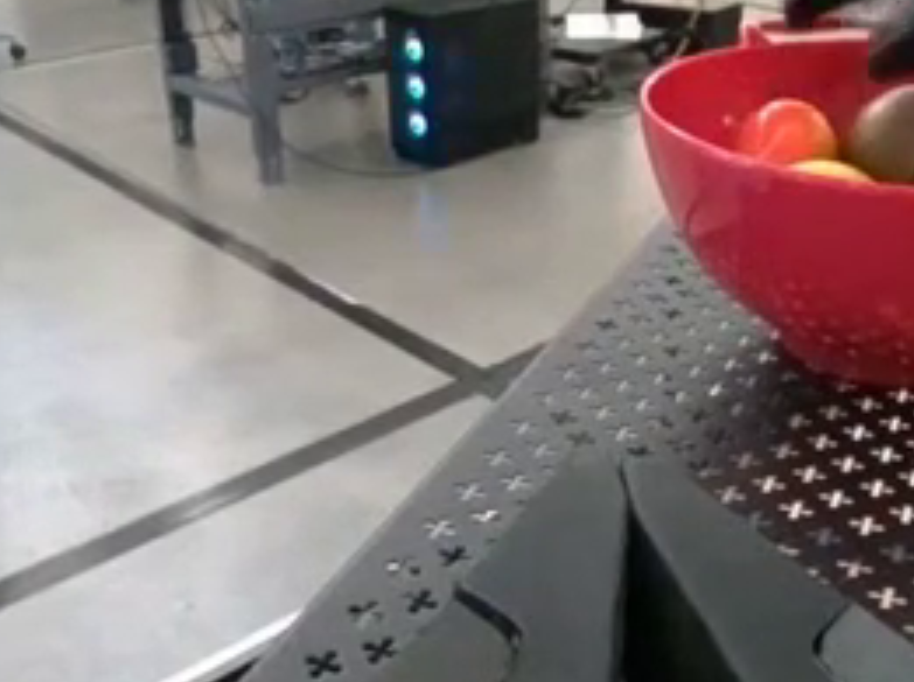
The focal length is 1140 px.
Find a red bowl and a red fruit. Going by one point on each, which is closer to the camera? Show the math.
Red bowl: at (912, 281), depth ≈ 25.6 cm
Red fruit: at (789, 134), depth ≈ 34.4 cm
Comparison: 25.6 < 34.4
Closer to the camera: red bowl
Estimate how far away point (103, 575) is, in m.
1.801
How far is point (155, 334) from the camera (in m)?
2.590
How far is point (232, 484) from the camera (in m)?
2.036
